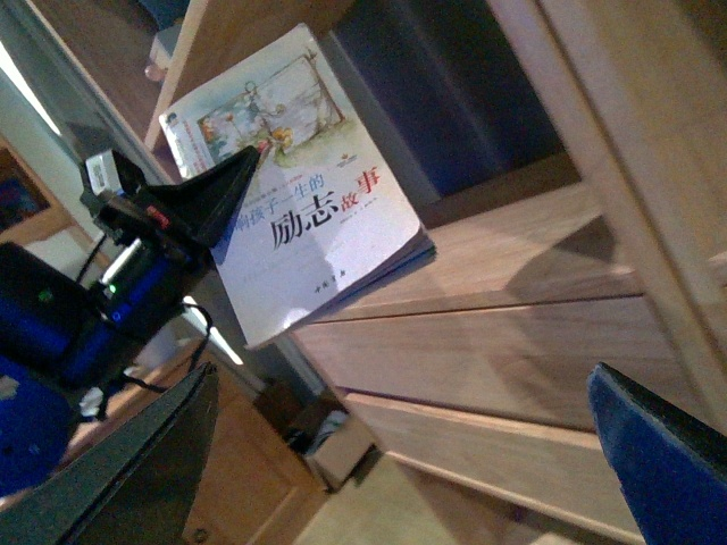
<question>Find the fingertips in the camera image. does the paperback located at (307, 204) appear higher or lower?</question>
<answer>higher</answer>
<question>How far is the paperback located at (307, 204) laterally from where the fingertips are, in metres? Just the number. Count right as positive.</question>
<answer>-0.045</answer>
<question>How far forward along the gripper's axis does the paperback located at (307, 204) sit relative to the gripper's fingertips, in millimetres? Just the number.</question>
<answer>200</answer>
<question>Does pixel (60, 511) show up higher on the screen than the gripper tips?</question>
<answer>no</answer>
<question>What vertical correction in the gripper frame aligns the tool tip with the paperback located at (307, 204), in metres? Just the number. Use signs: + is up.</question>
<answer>-0.035</answer>
